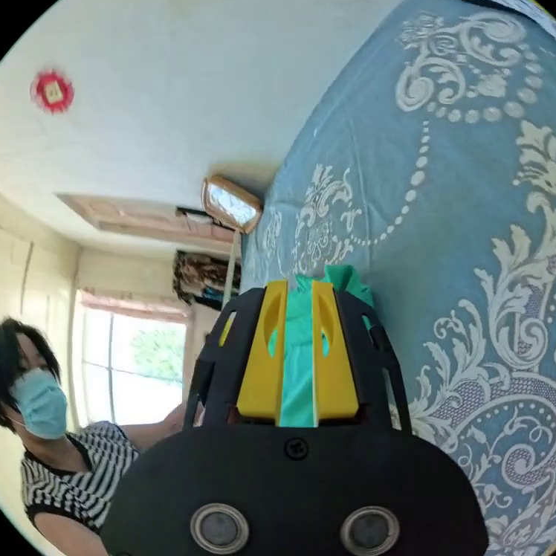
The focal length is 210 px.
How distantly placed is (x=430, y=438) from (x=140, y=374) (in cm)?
397.1

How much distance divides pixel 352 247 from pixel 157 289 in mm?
3264

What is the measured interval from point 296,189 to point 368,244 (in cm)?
37.4

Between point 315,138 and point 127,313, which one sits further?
point 127,313

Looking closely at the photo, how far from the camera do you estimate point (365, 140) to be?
26.6 centimetres

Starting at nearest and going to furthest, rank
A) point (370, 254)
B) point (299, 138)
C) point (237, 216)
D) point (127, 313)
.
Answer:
1. point (370, 254)
2. point (299, 138)
3. point (237, 216)
4. point (127, 313)

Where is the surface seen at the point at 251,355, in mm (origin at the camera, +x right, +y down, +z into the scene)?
(-10, 29, 75)

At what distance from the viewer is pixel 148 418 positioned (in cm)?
278.8

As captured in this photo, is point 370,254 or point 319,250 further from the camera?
point 319,250

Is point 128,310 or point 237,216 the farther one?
point 128,310

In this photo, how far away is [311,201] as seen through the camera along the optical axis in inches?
17.30

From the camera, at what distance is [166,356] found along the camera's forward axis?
300.2 cm

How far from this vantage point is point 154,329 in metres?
2.978

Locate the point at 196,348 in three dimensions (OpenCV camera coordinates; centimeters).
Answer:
(-128.0, 106.7, 300.0)

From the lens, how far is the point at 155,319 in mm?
2788

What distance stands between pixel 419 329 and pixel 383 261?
0.289 ft

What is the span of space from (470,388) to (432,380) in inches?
1.37

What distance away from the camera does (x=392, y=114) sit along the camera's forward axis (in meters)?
0.205

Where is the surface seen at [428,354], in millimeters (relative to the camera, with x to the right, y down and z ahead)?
(125, 63, 137)

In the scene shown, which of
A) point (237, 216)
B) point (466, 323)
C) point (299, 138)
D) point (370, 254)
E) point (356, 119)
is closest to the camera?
point (466, 323)

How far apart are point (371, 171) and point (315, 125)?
341 millimetres

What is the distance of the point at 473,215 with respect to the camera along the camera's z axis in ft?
0.366

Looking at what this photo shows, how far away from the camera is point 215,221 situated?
1.466 m
